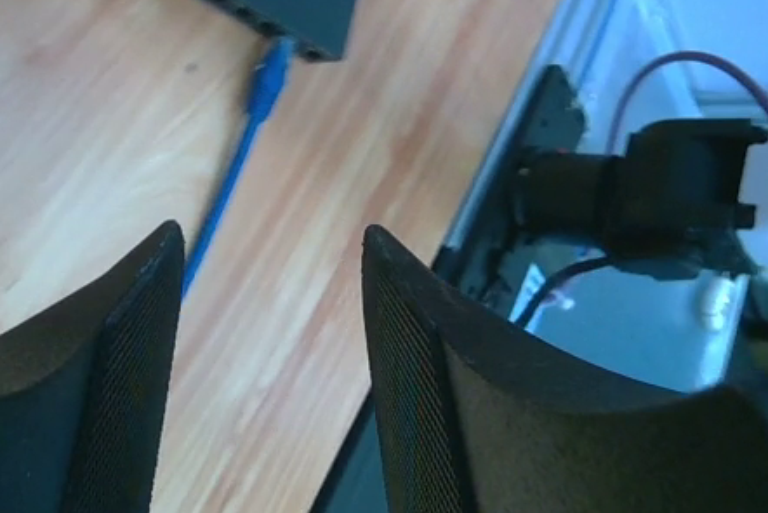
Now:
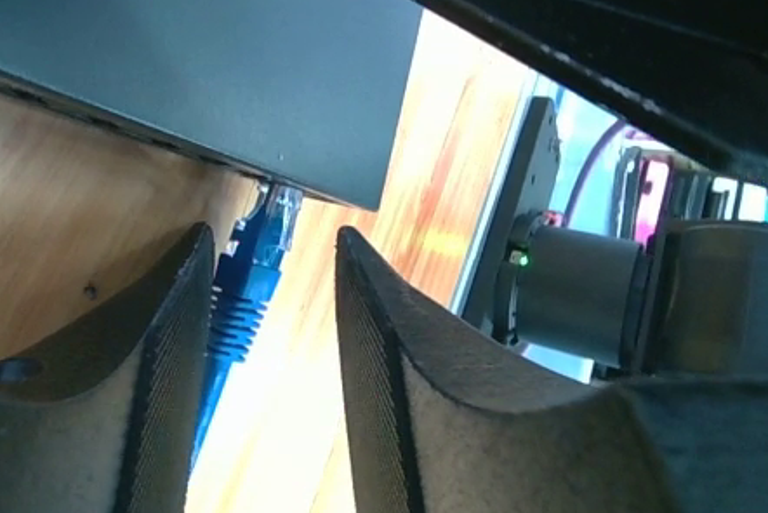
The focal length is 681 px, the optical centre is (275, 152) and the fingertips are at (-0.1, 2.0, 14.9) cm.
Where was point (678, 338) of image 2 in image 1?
[626, 202]
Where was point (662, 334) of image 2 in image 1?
[617, 203]
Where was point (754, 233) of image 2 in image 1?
[673, 125]
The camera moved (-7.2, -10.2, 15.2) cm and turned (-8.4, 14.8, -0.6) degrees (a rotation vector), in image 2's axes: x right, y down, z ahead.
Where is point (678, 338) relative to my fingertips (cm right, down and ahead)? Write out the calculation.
In image 1: (626, 202)
Lens distortion: small
Without the rotation = (626, 202) rotated by (8.4, -14.8, 0.6) degrees = (425, 104)
Disparity in x = 425 - 678 = -253 px
Pixels from centre = 425 - 275 = 150 px
Depth = (focal length * move right - pixels from centre * move ahead) / disparity = (681 * (-7.2) - 150 * 15.2) / (-253) = (-4903.2 - 2280) / (-253) = -7183.2 / (-253) = 28.4 cm
Right of the camera ~ 17.0 cm
Down from the camera ~ 7.8 cm
From the fingertips = (right, down, depth) - fingertips = (17.0, 7.8, 28.4) - (-0.1, 2.0, 14.9) = (17.1, 5.8, 13.5) cm
Would the fingertips close on that exact spot? no
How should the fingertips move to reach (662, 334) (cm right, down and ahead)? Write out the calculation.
In image 1: (617, 203)
Lens distortion: small
Without the rotation = (617, 203) rotated by (8.4, -14.8, 0.6) degrees = (418, 105)
Disparity in x = 418 - 662 = -244 px
Pixels from centre = 418 - 275 = 143 px
Depth = (focal length * move right - pixels from centre * move ahead) / disparity = (681 * (-7.2) - 143 * 15.2) / (-244) = (-4903.2 - 2173.6) / (-244) = -7076.8 / (-244) = 29.0 cm
Right of the camera ~ 16.7 cm
Down from the camera ~ 7.9 cm
From the fingertips = (right, down, depth) - fingertips = (16.7, 7.9, 29.0) - (-0.1, 2.0, 14.9) = (16.8, 5.9, 14.1) cm
Would the fingertips close on that exact spot? no
